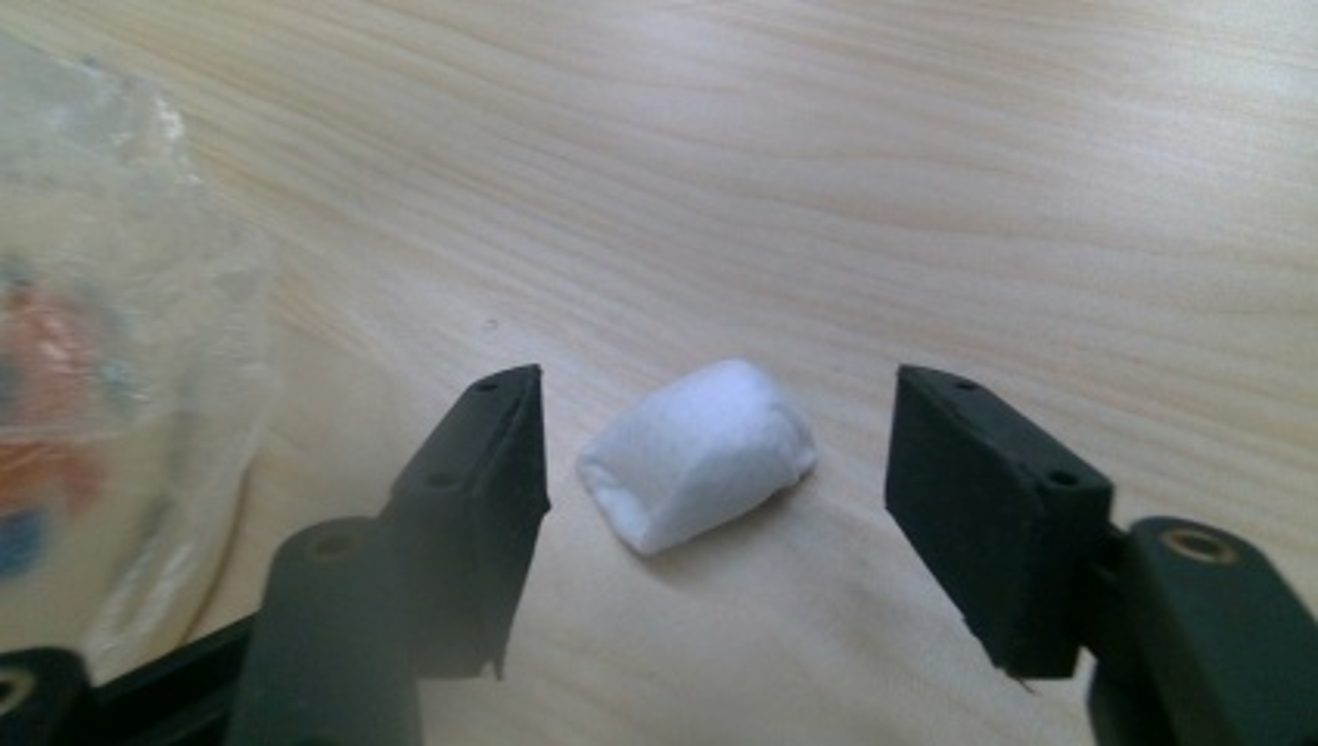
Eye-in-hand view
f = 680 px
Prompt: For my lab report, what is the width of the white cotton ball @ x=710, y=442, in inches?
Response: 1.1

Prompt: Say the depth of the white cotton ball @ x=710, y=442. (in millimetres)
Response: 130

